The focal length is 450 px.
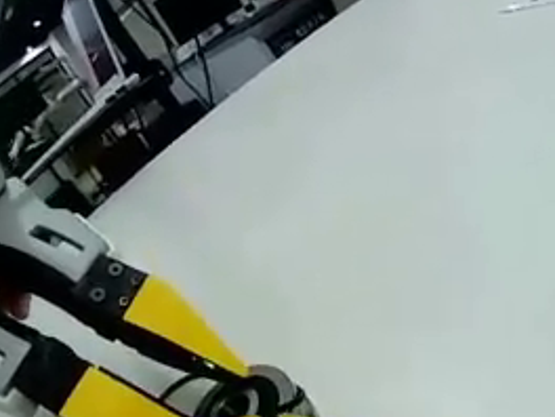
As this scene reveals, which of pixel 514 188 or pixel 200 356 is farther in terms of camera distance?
pixel 514 188

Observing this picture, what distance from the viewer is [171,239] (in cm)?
34.7

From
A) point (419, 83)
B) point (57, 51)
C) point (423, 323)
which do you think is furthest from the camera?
point (57, 51)

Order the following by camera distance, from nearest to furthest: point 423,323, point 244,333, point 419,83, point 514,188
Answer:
1. point 423,323
2. point 514,188
3. point 244,333
4. point 419,83

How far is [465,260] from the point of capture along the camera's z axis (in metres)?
0.161

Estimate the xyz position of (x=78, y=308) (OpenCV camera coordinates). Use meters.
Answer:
(-0.072, 0.037, 0.149)

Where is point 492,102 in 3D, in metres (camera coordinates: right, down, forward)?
(0.132, -0.064, 0.244)

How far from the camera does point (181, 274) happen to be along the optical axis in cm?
28.2

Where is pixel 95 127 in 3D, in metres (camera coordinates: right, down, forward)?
(-0.318, -0.143, 0.726)

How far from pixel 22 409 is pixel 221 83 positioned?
2.259m

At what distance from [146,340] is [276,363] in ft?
0.183

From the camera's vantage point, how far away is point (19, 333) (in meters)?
0.134

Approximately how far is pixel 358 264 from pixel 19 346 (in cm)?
14.3

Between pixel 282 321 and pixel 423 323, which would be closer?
pixel 423 323

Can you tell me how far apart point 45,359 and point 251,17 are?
2471mm

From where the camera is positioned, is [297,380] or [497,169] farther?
[497,169]

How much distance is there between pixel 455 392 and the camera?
0.391 ft

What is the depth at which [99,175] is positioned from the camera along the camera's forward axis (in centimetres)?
341.8

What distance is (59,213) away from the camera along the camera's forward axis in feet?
0.546

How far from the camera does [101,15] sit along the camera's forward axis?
0.691 metres

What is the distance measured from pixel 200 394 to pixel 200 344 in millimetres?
51

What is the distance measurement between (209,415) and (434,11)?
1.711ft

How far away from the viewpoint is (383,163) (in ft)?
0.853
